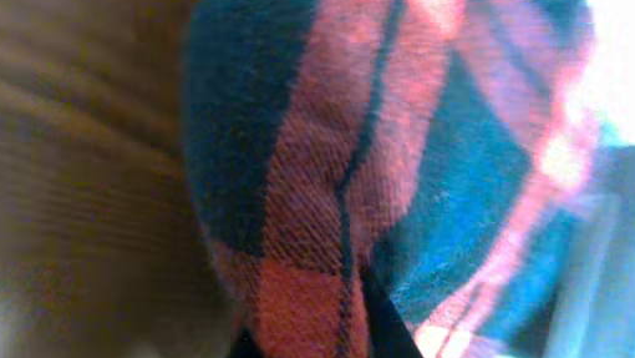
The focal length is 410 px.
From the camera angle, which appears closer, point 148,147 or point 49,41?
point 49,41

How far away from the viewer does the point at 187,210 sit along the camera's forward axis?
6.43 inches

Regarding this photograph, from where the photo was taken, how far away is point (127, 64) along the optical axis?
138 millimetres

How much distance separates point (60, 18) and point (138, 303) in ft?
0.34

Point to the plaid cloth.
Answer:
[385, 156]

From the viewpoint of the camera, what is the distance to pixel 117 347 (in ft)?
0.49

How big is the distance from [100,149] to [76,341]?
6.7 cm

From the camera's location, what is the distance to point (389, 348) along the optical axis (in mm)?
66

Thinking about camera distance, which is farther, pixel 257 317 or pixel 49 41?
pixel 49 41

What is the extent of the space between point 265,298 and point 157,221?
10.0 cm

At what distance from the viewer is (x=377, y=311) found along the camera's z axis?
7.4 centimetres

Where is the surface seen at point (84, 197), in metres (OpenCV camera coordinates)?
(-0.079, 0.006, 0.135)

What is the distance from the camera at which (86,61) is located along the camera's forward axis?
5.09 inches

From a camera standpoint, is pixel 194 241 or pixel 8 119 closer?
pixel 8 119

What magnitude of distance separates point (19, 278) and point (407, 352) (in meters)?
0.12

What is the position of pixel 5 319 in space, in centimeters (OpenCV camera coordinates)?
(-9.7, 4.4, 12.4)

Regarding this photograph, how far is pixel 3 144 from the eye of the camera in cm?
11.7

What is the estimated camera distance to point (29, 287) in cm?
12.8
